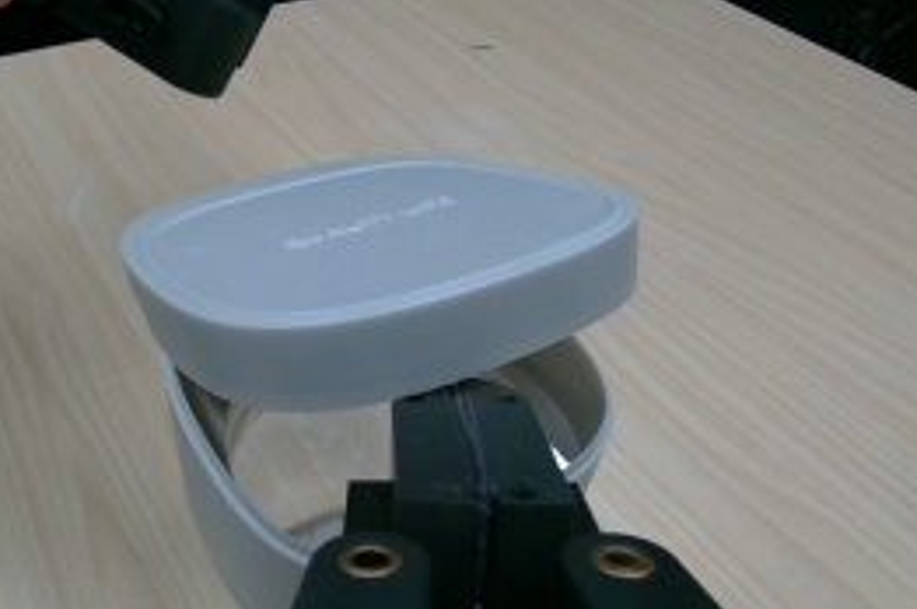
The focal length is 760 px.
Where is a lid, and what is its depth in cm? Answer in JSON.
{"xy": [344, 281], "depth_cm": 10.3}
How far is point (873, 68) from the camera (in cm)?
169.8
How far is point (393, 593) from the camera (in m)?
0.067
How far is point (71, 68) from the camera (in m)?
0.419
